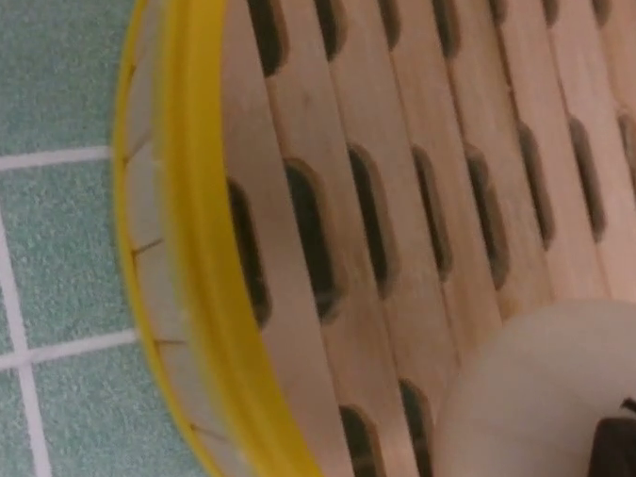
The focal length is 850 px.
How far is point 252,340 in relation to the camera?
0.437ft

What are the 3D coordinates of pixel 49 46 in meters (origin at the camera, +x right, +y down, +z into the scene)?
(-0.061, -0.043, 0.196)

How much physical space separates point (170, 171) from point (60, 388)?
7.6cm

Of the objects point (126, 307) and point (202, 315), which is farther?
point (126, 307)

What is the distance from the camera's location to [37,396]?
0.18 meters

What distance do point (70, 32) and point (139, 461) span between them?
0.326 feet

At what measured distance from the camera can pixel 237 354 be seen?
0.13m

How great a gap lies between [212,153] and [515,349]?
0.06 m

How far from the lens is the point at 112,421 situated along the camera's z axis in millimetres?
190

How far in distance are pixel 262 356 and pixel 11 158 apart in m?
0.09

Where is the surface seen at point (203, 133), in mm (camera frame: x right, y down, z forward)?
(-18, -17, 136)

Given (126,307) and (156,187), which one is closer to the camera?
(156,187)

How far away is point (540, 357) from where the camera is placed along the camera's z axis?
0.408 ft

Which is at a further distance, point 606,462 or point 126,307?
point 126,307

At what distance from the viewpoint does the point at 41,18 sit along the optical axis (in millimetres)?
197

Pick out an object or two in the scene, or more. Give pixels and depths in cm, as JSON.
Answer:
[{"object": "bun", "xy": [530, 431], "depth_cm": 12.1}]

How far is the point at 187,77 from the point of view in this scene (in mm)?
136

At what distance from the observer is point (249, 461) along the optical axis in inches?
5.26
